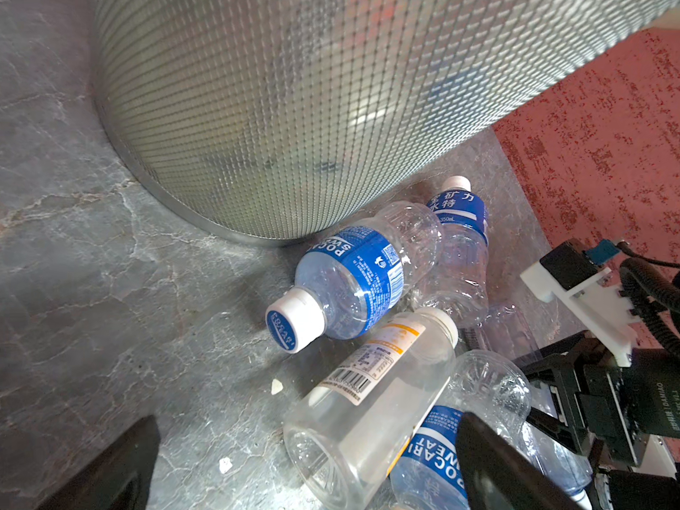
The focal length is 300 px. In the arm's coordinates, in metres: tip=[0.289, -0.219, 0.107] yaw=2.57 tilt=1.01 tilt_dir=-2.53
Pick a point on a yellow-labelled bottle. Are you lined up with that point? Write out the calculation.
Yellow-labelled bottle: at (369, 401)
Where the gripper would land if it went straight down: (213, 425)
Error right in the image ≈ 0.069 m
Error up in the image ≈ 0.011 m
Image right, in the arm's axes = (cos(yaw), sin(yaw)) = (cos(2.57), sin(2.57)) = (-0.841, 0.541)
Image up, in the arm's axes = (-sin(yaw), cos(yaw)) = (-0.541, -0.841)
Move = error right × image right + error up × image up = 0.069 × (-0.841, 0.541) + 0.011 × (-0.541, -0.841) = (-0.064, 0.028) m
Target = tip + move = (0.289, -0.219) + (-0.064, 0.028) = (0.225, -0.191) m
Distance to move = √((-0.064)² + 0.028²) = 0.070 m
Lined up (within 0.02 m)? 0.070 ≥ 0.02, so no
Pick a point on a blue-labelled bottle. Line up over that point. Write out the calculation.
Blue-labelled bottle: at (349, 280)
Where the gripper would land if it went straight down: (213, 425)
Error right in the image ≈ 0.055 m
Error up in the image ≈ 0.072 m
Image right, in the arm's axes = (cos(yaw), sin(yaw)) = (cos(2.57), sin(2.57)) = (-0.841, 0.541)
Image up, in the arm's axes = (-sin(yaw), cos(yaw)) = (-0.541, -0.841)
Move = error right × image right + error up × image up = 0.055 × (-0.841, 0.541) + 0.072 × (-0.541, -0.841) = (-0.085, -0.031) m
Target = tip + move = (0.289, -0.219) + (-0.085, -0.031) = (0.204, -0.250) m
Distance to move = √((-0.085)² + (-0.031)²) = 0.090 m
Lined up before moving (within 0.02 m)? 0.090 ≥ 0.02, so no
